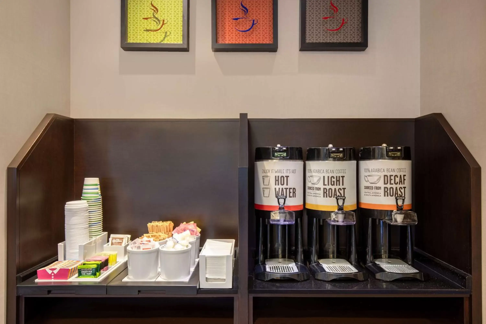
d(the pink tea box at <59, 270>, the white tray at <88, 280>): 0.11m
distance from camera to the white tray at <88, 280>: 1.30m
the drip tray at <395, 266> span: 0.18m
